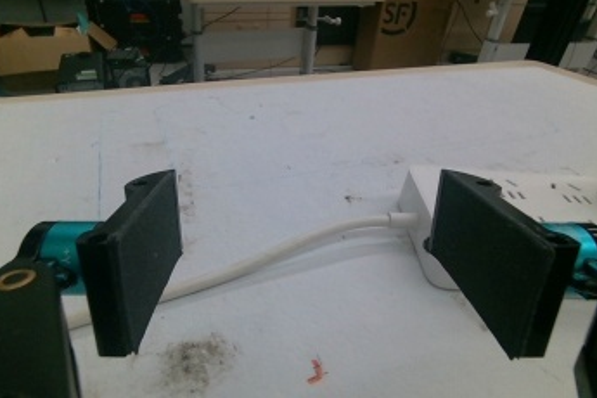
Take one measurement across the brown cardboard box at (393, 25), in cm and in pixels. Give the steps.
Real size ≈ 60.8 cm
Endpoints: (360, 25), (445, 25)
Size in the image = 445 - 360 = 85 px
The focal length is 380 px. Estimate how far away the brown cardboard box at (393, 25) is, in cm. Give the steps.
Depth = focal length · real size / size in the image = 380 · 60.8 / 85 = 271.8 cm
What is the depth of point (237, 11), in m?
2.33
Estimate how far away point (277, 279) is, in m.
0.21
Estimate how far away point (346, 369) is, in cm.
16.9
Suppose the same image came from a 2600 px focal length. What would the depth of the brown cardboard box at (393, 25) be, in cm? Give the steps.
Depth = focal length · real size / size in the image = 2600 · 60.8 / 85 = 1859.8 cm
